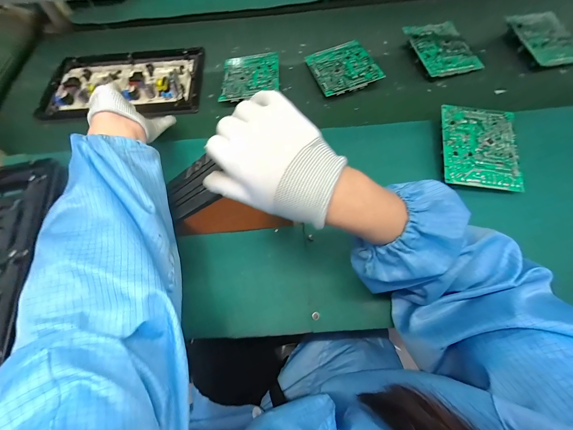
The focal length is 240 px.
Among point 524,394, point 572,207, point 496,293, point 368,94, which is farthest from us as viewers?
point 368,94

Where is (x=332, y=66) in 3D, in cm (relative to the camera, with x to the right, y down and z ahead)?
(9.5, -30.6, 50.4)

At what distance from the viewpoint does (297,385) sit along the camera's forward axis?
434 millimetres

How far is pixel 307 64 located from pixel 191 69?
255mm

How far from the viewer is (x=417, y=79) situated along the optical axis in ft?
1.615

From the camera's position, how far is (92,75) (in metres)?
0.546

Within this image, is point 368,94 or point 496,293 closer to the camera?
point 496,293

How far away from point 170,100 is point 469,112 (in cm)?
55.7

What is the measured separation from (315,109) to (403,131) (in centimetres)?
17.1

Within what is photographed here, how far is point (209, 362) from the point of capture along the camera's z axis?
478 millimetres

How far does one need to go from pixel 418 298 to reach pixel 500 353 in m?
0.085

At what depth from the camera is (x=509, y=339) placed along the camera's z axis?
213 mm

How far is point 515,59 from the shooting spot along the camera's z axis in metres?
0.493

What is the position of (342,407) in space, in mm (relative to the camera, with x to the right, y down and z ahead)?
(65, 222, 281)

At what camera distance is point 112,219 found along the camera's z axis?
9.17 inches

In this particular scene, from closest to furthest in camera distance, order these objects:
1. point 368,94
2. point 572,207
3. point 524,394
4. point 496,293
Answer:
point 524,394, point 496,293, point 572,207, point 368,94

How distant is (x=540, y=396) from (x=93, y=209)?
1.302 feet

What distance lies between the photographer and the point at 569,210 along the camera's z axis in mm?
385

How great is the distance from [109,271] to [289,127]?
0.666 ft

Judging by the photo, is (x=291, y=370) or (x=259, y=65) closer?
(x=291, y=370)

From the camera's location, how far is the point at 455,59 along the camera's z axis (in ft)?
1.609

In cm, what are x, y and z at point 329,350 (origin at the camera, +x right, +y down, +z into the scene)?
(8.3, 26.1, 47.0)

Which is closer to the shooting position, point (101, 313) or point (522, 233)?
point (101, 313)
